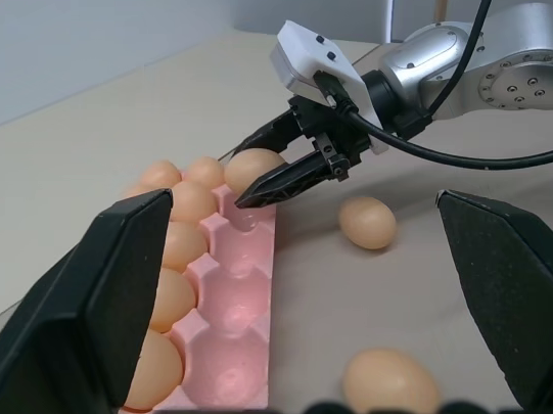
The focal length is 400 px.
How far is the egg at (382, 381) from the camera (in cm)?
19.6
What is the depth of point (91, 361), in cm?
6.3
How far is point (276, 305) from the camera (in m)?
0.276
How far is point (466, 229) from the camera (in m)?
0.090
